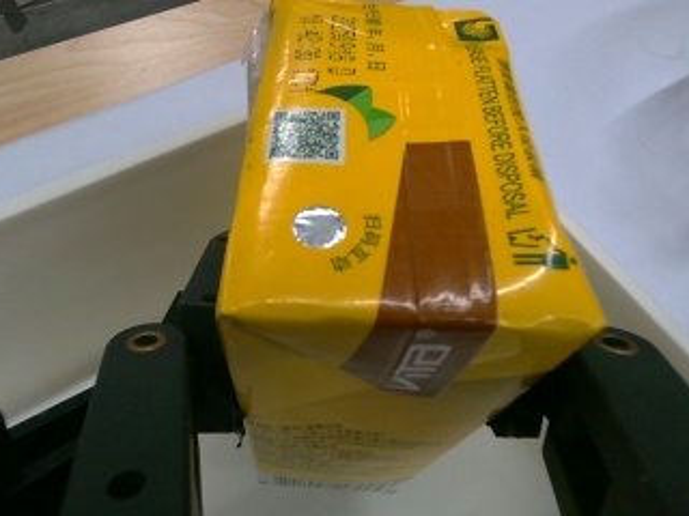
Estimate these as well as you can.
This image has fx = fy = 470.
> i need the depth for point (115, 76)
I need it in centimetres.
24.3
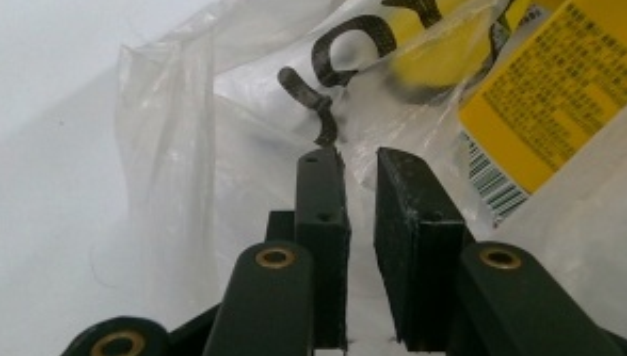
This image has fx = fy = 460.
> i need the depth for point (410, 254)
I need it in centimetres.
7.8
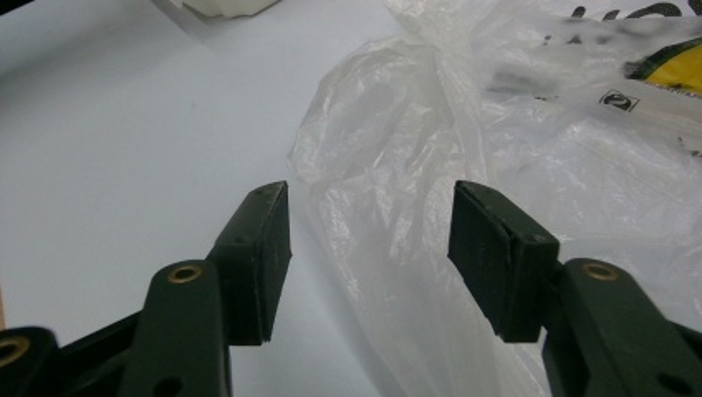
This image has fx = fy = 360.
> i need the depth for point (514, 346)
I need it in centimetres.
13.7
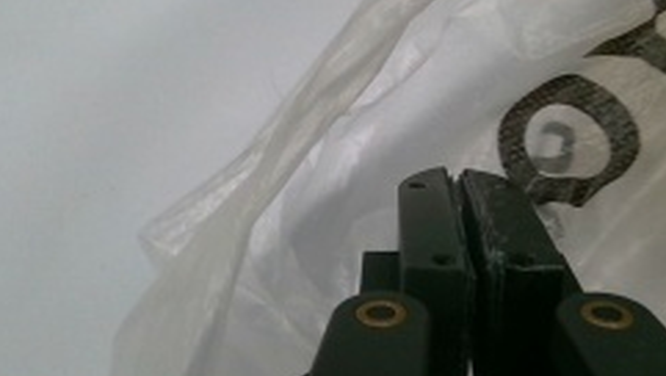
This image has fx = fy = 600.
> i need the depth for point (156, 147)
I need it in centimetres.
12.4
